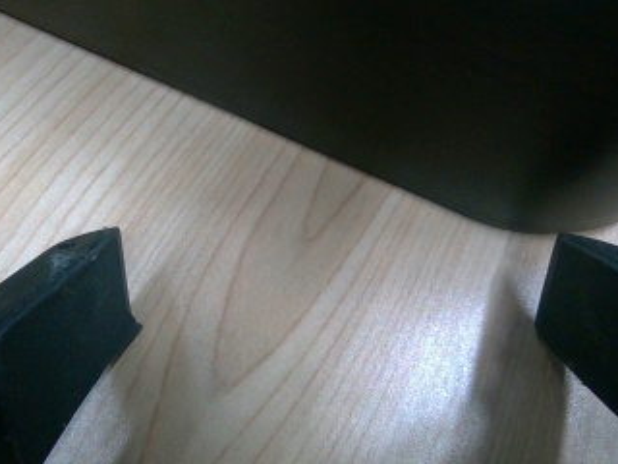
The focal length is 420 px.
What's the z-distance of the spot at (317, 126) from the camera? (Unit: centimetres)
10.4 cm
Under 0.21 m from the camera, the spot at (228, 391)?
Yes
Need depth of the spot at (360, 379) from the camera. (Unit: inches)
3.6 in
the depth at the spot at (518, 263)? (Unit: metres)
0.103 m
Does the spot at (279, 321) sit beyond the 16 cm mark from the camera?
No
